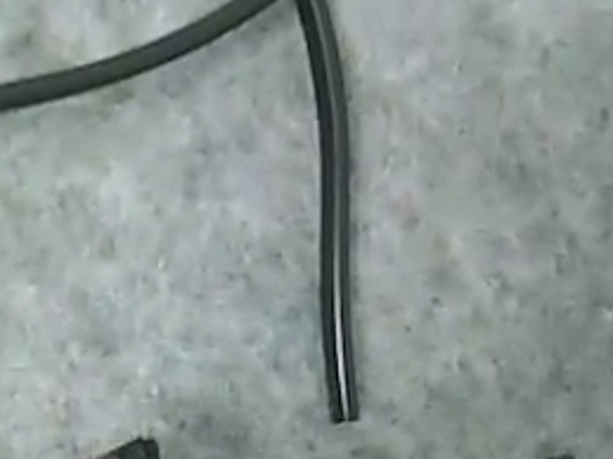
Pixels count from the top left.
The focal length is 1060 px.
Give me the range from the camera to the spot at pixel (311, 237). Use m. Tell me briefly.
Estimated at 0.146m.
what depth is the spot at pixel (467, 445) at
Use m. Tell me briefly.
0.148m or so.
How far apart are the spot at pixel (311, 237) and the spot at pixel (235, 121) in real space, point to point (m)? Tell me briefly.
~0.019m
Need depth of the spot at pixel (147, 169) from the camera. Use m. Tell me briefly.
Roughly 0.142m from the viewpoint.
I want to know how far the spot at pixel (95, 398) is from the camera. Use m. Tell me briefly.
The camera is 0.136m from the spot at pixel (95, 398).
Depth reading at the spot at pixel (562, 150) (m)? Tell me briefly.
Around 0.157m.
